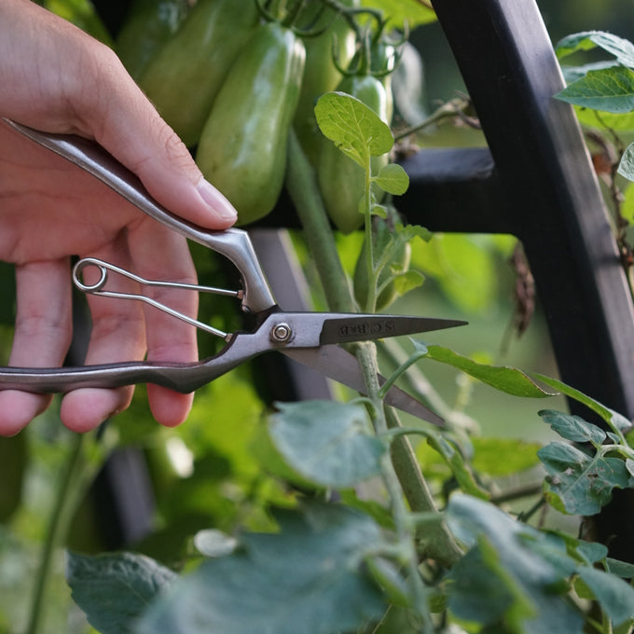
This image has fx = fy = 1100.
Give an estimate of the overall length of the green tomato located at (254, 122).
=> approx. 86mm
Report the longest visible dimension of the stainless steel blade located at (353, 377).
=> approx. 71mm
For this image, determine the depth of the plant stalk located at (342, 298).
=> approx. 457mm
